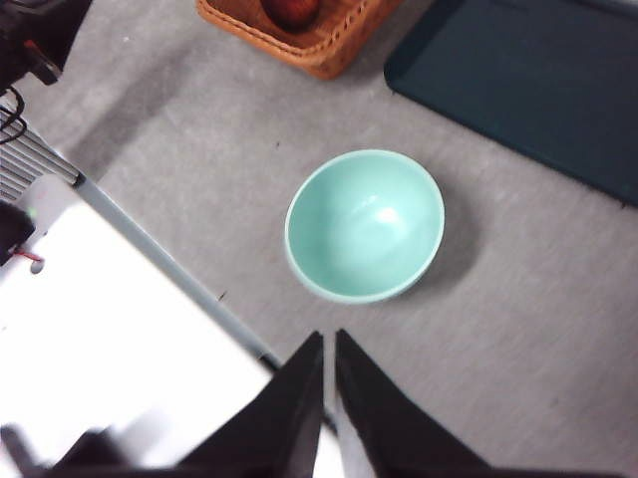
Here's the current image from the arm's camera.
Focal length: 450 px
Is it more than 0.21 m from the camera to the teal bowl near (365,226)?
yep
